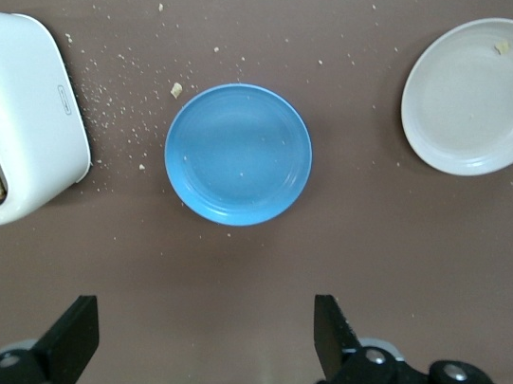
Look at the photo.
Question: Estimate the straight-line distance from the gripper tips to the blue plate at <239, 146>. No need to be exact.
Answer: About 36 centimetres.

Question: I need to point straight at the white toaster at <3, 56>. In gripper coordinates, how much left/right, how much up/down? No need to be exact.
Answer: 22 centimetres to the left, then 15 centimetres up.

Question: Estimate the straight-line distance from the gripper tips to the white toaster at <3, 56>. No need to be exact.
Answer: About 34 centimetres.

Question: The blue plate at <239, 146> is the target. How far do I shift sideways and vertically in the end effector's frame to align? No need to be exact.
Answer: 2 centimetres to the right, then 6 centimetres up.

